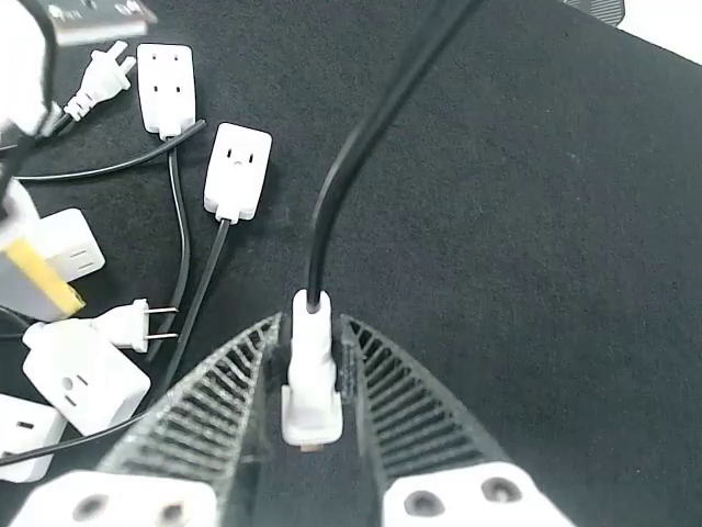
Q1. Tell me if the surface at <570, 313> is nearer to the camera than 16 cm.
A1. no

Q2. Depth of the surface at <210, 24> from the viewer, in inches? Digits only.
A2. 12.8

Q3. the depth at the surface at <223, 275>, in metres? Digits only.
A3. 0.262

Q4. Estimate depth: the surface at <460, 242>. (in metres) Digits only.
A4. 0.301

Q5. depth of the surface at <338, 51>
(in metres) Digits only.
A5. 0.340

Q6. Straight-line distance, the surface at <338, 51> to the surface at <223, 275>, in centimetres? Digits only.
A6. 17.8

